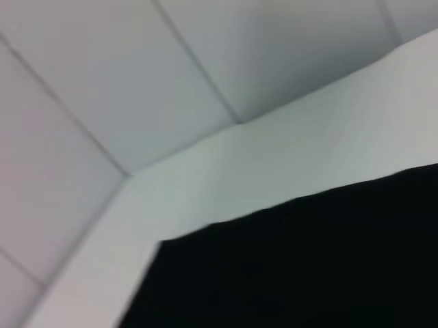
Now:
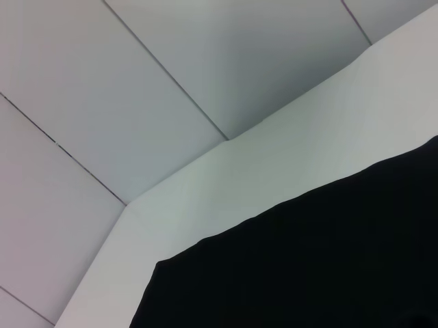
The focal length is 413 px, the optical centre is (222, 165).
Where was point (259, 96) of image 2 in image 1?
[279, 83]
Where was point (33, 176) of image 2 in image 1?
[37, 137]
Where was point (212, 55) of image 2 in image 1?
[236, 35]
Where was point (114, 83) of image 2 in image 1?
[131, 51]
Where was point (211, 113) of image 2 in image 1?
[227, 94]
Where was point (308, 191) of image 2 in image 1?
[326, 190]
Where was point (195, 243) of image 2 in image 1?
[202, 227]
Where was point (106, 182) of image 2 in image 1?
[110, 151]
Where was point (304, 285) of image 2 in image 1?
[318, 287]
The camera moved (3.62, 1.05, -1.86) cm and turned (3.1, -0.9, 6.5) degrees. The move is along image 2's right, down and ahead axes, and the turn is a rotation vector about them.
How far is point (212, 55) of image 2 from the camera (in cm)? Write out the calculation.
Match in image 1: (236, 35)
Lens distortion: small
Corrected for the turn = (236, 35) rotated by (-3.1, 0.9, -6.5) degrees = (229, 58)
Parallax in x = 229 − 212 = 17 px
Pixels from centre = 229 − 222 = 7 px
Depth = (focal length × move right − pixels from centre × move ahead) ÷ parallax = (413 × 3.62 − 7 × (-1.86)) ÷ 17 = (1495.06 − (-13.02)) ÷ 17 = 1508.08 ÷ 17 = 88.7 cm
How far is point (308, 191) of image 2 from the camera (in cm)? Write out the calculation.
Match in image 1: (326, 190)
Lens distortion: small
Corrected for the turn = (326, 190) rotated by (-3.1, 0.9, -6.5) degrees = (337, 200)
Parallax in x = 337 − 308 = 29 px
Pixels from centre = 337 − 222 = 115 px
Depth = (focal length × move right − pixels from centre × move ahead) ÷ parallax = (413 × 3.62 − 115 × (-1.86)) ÷ 29 = (1495.06 − (-213.9)) ÷ 29 = 1708.96 ÷ 29 = 58.9 cm
